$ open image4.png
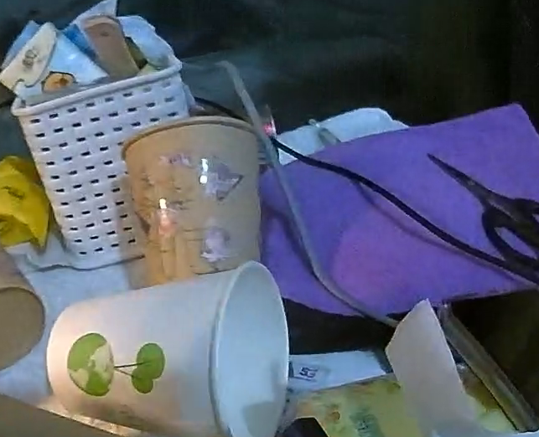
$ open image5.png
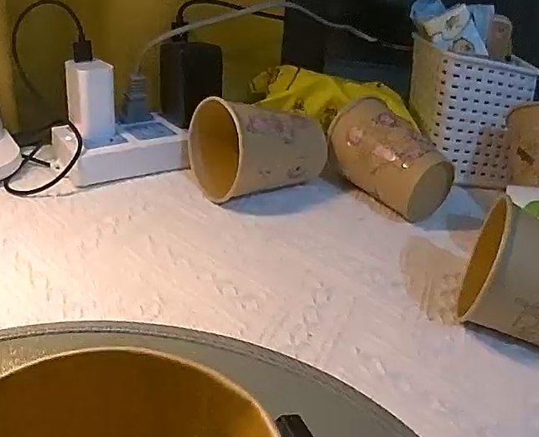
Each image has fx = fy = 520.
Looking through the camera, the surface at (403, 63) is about 506 millimeters away.
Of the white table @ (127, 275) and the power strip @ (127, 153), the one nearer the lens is the white table.
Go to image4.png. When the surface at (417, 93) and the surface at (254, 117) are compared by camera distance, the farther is the surface at (417, 93).
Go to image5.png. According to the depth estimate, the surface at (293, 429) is 107 millimeters from the camera.
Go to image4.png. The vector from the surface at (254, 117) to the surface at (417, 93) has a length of 672 millimeters.
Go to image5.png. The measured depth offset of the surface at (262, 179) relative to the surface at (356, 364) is 112 millimeters.
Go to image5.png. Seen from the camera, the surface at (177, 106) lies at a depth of 405 millimeters.
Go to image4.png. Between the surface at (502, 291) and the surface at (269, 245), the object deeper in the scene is the surface at (269, 245).
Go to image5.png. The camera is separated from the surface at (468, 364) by 249 millimeters.
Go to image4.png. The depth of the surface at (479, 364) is 195 millimeters.
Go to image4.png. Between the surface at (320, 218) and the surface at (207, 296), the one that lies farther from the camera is the surface at (320, 218).
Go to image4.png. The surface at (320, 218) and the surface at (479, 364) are 123 millimeters apart.
